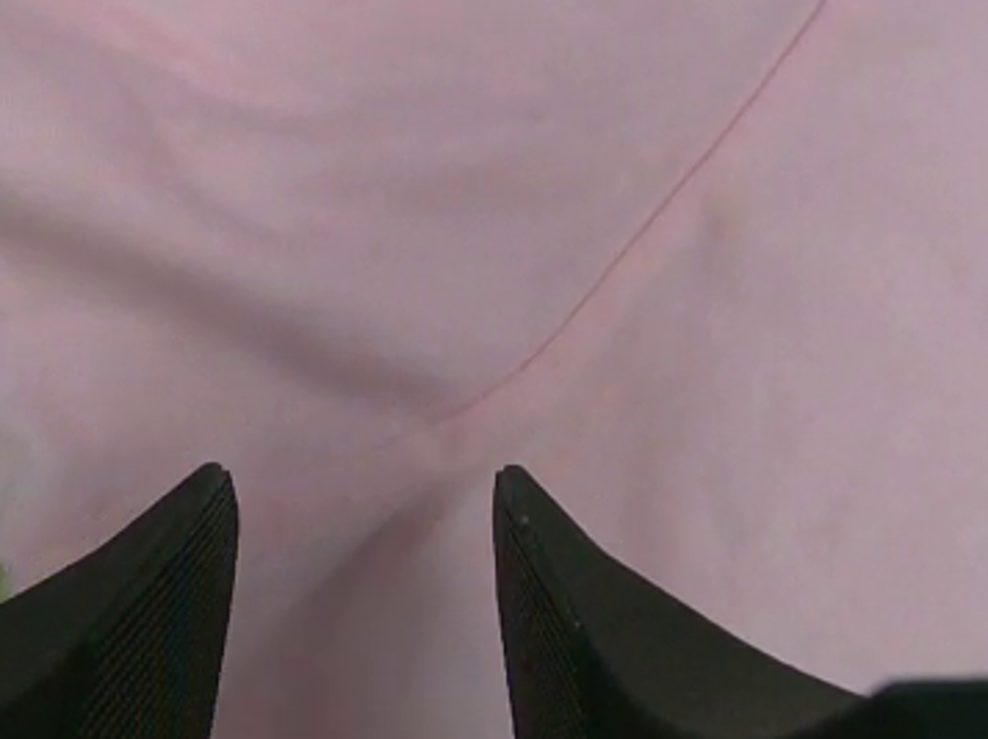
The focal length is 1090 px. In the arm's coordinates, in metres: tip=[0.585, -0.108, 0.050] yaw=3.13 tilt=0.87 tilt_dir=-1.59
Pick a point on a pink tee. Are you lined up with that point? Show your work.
Pink tee: pixel (712, 101)
Going straight down, the gripper lands at: (369, 453)
Offset right in the image ≈ 0.056 m
Offset up in the image ≈ 0.057 m
Image right, in the arm's axes = (cos(yaw), sin(yaw)) = (cos(3.13), sin(3.13)) = (-1.000, 0.012)
Image up, in the arm's axes = (-sin(yaw), cos(yaw)) = (-0.012, -1.000)
Move = offset right × image right + offset up × image up = 0.056 × (-1.000, 0.012) + 0.057 × (-0.012, -1.000) = (-0.057, -0.056) m
Goal = tip + move = (0.585, -0.108) + (-0.057, -0.056) = (0.528, -0.164) m
Length of the move = √((-0.057)² + (-0.056)²) = 0.080 m
Lined up (within 0.02 m)? 0.080 ≥ 0.02, so no
